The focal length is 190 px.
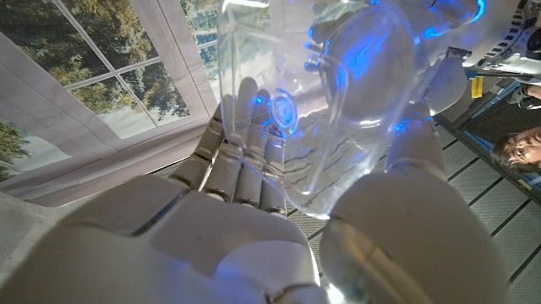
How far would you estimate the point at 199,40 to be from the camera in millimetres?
513

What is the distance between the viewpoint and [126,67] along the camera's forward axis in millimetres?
485

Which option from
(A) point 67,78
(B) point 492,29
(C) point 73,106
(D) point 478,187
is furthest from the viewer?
(D) point 478,187

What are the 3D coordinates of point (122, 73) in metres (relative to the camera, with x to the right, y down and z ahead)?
(-0.391, -0.203, 0.491)

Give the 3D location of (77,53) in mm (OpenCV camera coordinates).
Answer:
(-438, -217, 423)

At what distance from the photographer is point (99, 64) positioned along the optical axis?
45.4 cm

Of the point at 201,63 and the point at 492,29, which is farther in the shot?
the point at 201,63

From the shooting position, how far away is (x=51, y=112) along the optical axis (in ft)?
1.580

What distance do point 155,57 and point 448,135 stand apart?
212.3 cm

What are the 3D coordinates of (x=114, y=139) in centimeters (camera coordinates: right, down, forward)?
(-51.7, -5.7, 61.4)

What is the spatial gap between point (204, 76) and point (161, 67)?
4.52 inches

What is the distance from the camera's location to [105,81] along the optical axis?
0.485 meters

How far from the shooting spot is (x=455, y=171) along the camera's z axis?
1443 millimetres

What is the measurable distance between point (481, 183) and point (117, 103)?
2.116 metres

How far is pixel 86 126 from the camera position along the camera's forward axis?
0.545 metres

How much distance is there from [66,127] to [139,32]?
0.331 metres

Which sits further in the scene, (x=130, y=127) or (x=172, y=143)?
(x=172, y=143)

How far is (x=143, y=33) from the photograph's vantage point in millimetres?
450

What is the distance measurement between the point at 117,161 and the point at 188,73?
40.7 cm

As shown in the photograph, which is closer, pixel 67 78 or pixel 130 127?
pixel 67 78

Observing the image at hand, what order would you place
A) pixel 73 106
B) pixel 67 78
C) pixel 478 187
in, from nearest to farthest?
pixel 67 78, pixel 73 106, pixel 478 187

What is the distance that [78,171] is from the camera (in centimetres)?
63.8

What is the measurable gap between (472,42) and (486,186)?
1772mm
